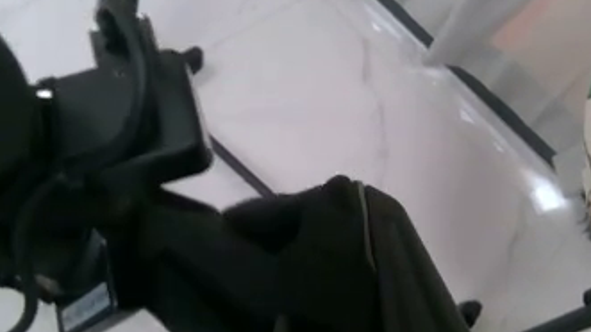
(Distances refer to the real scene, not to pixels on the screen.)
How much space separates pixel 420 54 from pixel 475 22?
0.494 ft

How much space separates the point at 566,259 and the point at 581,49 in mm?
439

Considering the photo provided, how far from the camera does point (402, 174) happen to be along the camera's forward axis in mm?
1202

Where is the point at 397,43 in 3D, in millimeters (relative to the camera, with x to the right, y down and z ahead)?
(237, -284, 1384)

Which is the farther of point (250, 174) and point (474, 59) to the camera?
point (474, 59)

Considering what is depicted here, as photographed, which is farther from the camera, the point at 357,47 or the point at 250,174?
the point at 357,47

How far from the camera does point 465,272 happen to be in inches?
44.44

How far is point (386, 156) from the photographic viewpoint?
1210 mm

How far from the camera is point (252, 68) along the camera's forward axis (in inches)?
47.88

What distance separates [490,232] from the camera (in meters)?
1.197

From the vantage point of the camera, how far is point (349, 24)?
136.6 cm

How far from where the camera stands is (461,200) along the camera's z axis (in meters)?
1.214

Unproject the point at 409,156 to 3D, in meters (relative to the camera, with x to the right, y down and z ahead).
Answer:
(0.240, -0.020, 1.229)

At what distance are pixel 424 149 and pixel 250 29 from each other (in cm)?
44.9

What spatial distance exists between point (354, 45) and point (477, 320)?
2.148 ft

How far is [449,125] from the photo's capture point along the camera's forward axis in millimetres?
1309

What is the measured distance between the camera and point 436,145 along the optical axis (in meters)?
1.267

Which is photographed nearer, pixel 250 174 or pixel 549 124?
pixel 250 174

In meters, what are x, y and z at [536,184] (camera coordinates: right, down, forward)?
(0.542, 0.042, 1.302)

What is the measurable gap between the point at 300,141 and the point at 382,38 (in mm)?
382

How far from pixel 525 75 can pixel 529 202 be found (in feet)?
0.919
